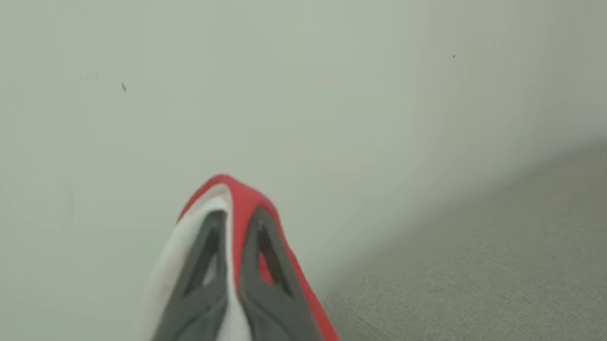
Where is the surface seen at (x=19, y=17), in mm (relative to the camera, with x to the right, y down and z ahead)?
(-268, -148, 437)

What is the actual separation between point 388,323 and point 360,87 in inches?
14.01

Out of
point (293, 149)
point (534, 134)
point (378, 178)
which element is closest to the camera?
point (293, 149)

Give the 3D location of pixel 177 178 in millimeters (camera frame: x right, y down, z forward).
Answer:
(-155, 9, 591)

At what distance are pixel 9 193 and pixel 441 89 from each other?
27.15 inches

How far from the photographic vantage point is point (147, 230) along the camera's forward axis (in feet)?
1.904

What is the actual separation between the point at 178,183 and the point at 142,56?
0.519 feet

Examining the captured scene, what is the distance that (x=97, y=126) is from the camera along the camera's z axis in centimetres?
51.0

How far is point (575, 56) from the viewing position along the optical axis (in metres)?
1.133

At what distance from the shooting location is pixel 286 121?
0.681 m

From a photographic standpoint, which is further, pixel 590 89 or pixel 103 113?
pixel 590 89

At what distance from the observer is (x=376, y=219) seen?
2.828 feet

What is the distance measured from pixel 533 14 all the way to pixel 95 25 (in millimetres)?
816

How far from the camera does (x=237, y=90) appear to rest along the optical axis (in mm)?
617

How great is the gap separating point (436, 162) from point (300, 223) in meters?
0.316

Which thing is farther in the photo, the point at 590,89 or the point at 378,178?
the point at 590,89

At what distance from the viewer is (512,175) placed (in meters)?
1.118

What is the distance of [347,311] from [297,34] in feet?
1.177

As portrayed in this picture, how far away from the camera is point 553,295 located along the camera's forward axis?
0.571m

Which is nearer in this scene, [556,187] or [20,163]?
[20,163]

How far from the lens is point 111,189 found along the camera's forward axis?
53.7cm

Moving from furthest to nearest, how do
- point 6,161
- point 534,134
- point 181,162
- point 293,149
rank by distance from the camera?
1. point 534,134
2. point 293,149
3. point 181,162
4. point 6,161

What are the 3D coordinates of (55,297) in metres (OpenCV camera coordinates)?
(-0.284, 0.146, 0.521)
